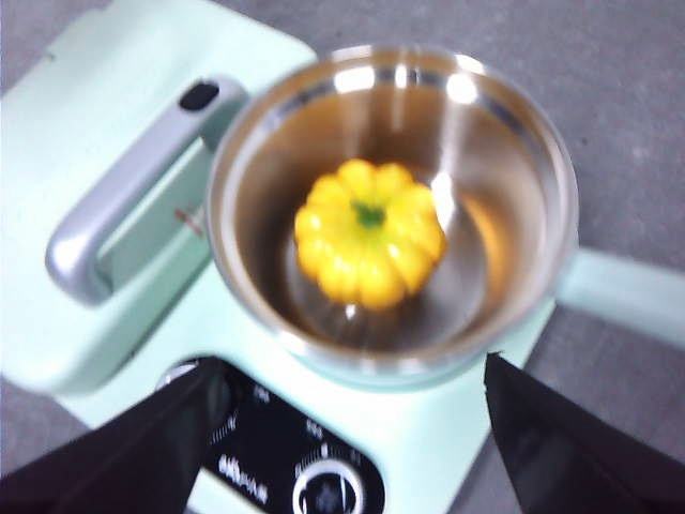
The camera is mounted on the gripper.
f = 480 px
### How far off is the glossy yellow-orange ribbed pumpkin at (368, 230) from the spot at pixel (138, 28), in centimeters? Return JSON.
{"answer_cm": 22.5}

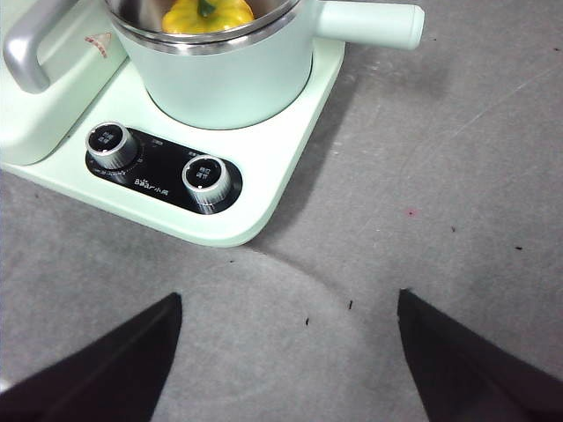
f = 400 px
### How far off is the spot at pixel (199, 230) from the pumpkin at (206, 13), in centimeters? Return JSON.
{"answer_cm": 17.4}

